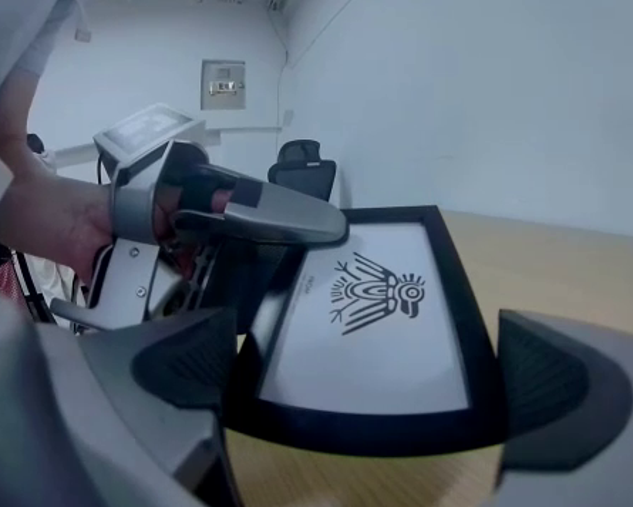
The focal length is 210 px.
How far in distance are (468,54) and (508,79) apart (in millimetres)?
200

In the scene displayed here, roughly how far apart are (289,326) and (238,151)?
87.45 inches

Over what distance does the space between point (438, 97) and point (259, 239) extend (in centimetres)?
93.1

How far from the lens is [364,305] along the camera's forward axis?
0.104 metres

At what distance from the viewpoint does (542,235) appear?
0.421 metres

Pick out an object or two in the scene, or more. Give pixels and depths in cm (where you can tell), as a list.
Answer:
- table (619, 261)
- black bird drawing (373, 294): 10.6 cm

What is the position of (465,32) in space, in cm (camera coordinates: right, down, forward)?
(51.0, -79.3, 39.9)

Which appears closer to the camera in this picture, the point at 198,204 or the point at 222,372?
the point at 222,372

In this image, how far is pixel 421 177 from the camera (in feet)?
2.737

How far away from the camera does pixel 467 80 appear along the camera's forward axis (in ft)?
1.591

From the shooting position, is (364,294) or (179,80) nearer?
(364,294)

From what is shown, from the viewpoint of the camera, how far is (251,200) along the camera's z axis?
0.121m

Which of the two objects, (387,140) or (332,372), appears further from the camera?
(387,140)

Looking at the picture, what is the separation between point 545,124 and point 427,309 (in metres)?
0.716

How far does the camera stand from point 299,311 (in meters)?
0.110

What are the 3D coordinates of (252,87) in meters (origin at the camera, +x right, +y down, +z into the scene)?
(-0.685, -1.521, 1.687)

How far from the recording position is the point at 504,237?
0.462 m

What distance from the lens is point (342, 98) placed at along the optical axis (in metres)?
1.281
